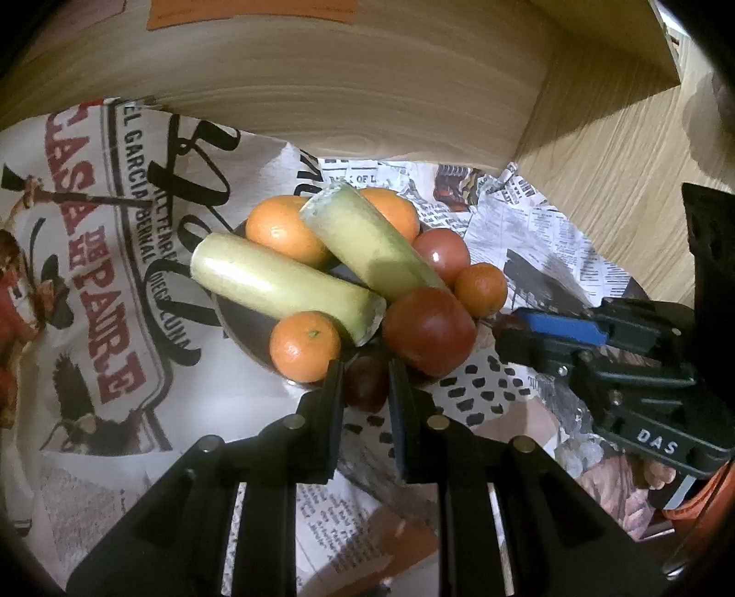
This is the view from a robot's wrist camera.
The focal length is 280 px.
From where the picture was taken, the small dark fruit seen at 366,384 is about 11.1 cm away.
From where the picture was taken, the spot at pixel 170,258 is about 18.9 cm away.
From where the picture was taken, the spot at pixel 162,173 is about 14.5 cm away.
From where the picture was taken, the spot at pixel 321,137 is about 27.9 cm away.
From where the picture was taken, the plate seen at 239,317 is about 15.4 cm away.
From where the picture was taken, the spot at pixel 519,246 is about 31.4 cm away.
